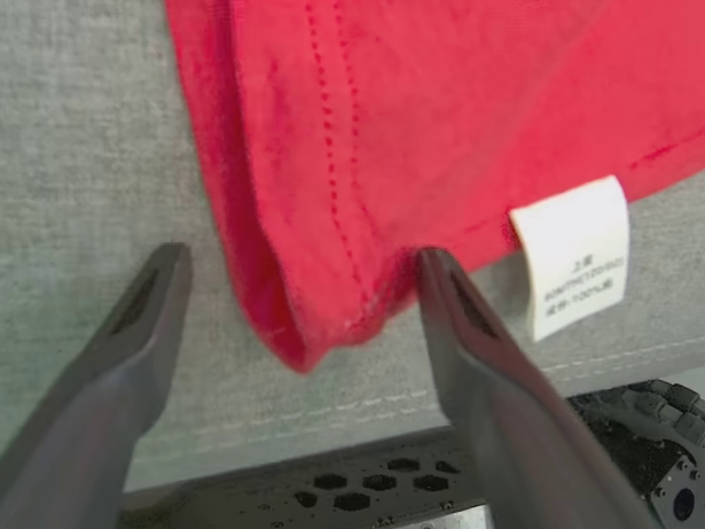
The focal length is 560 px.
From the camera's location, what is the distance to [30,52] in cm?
7.9

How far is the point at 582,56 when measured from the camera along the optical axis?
0.429 feet

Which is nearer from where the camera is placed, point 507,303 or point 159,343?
point 159,343

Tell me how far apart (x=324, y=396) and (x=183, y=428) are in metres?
0.031

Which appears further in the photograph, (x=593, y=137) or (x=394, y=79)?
(x=593, y=137)

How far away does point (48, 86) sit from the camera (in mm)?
81

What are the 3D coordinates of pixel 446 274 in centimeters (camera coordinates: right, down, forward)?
(1.6, 0.2, 9.9)

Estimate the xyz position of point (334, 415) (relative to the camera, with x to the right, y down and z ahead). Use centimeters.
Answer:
(-0.4, 3.4, 12.7)

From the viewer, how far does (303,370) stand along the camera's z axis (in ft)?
0.371

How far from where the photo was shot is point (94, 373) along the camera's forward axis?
0.072m

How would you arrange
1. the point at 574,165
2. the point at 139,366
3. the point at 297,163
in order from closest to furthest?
the point at 139,366 < the point at 297,163 < the point at 574,165

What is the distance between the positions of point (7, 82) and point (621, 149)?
131 mm

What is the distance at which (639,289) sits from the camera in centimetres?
15.9

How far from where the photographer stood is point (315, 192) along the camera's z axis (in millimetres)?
101

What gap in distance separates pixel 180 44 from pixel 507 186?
7.4 centimetres

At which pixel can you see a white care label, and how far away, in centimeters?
[572,251], 13.3 centimeters

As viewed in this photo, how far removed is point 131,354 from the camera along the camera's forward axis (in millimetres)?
76
